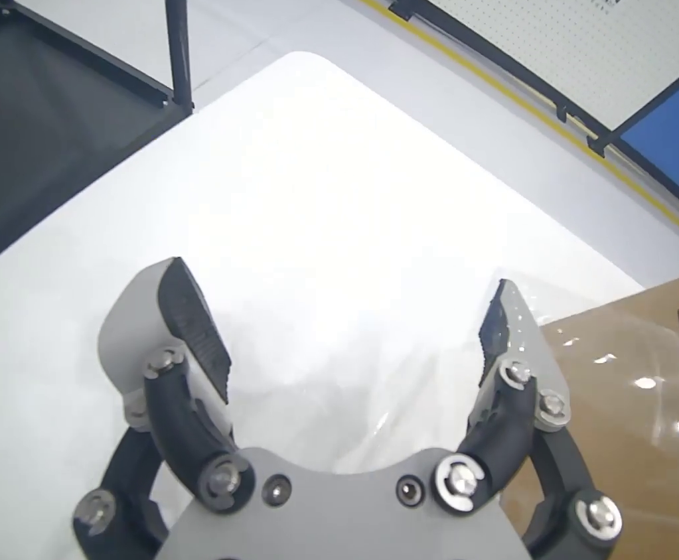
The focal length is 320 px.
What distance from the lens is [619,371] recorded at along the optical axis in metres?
0.163

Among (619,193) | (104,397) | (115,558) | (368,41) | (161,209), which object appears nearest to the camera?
(115,558)

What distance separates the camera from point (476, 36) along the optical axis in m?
1.702

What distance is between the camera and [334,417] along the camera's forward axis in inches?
7.08

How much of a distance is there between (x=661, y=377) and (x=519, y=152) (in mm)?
1766

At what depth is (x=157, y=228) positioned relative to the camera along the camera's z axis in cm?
18.7

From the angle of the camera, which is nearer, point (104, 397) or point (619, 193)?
point (104, 397)

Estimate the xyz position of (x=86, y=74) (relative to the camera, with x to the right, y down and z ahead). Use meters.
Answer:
(-0.386, -0.312, 0.451)

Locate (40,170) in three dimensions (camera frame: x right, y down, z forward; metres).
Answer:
(-0.379, -0.138, 0.380)

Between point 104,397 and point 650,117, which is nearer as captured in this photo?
point 104,397

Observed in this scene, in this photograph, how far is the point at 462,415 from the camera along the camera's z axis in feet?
0.671

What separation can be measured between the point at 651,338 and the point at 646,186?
106.17 inches

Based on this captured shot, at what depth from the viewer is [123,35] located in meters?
1.021

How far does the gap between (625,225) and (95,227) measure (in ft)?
7.499

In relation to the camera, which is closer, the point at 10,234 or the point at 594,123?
the point at 10,234

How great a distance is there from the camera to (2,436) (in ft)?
0.430

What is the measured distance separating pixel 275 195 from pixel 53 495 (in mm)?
194

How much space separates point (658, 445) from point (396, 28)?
6.908 ft

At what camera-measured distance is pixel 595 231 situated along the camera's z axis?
1525 mm

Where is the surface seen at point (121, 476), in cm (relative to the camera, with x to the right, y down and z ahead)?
(-5.0, 4.5, 7.2)

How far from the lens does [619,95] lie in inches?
63.71

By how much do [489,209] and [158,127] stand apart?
46.6 centimetres

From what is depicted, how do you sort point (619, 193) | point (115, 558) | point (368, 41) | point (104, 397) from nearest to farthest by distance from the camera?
point (115, 558), point (104, 397), point (368, 41), point (619, 193)
